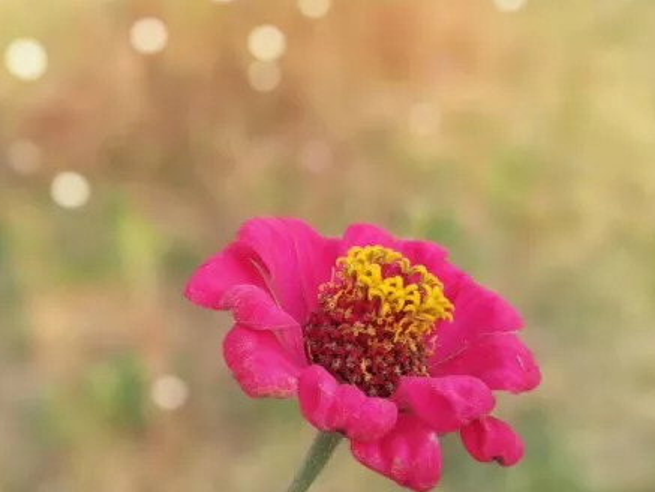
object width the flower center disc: 21 millimetres
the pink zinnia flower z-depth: 233 millimetres
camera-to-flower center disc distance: 233 millimetres
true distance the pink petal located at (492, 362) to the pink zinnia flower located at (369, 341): 18 millimetres
